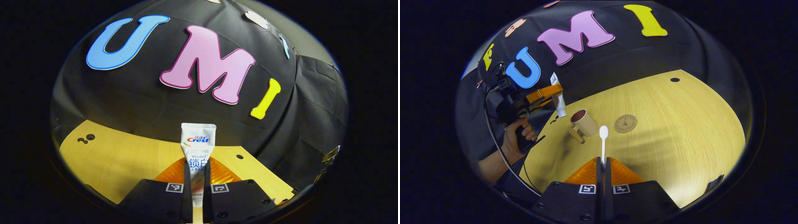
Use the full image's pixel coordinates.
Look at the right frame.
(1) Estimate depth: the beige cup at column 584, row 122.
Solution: ~36cm
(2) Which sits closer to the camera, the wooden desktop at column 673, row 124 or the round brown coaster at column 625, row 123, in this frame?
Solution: The wooden desktop
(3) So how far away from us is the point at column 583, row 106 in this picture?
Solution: ~62cm
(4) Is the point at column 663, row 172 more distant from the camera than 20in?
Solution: No
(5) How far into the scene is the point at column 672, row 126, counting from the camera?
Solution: ~25cm
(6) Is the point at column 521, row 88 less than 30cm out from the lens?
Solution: No
